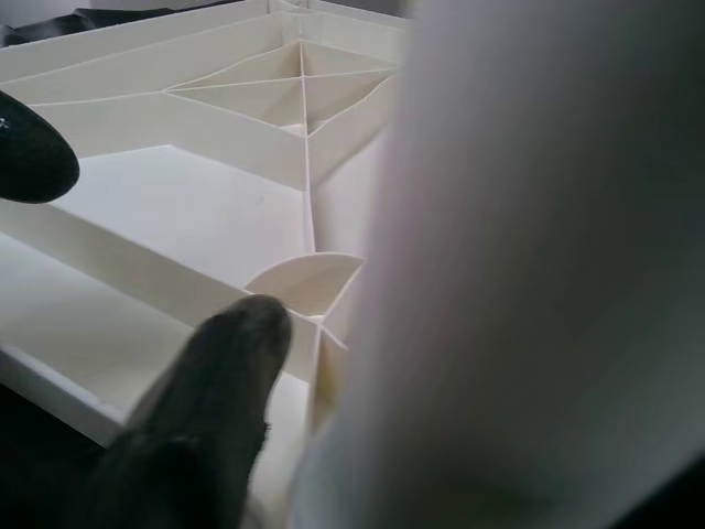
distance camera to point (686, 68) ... 8 centimeters.
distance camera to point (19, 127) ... 9 centimeters.
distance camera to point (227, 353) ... 7 centimeters.
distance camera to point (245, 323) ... 8 centimeters.
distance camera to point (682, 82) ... 8 centimeters.
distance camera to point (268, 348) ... 8 centimeters.
